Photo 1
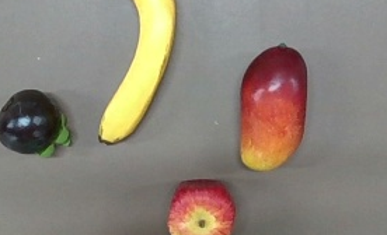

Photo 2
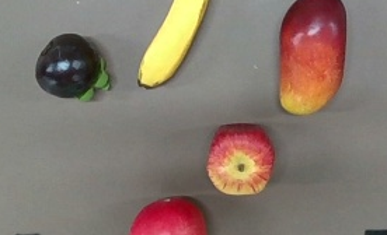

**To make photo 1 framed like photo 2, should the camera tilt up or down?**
down

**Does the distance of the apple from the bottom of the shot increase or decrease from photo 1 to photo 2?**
increase

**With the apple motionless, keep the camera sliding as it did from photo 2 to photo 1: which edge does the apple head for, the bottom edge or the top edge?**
the bottom edge

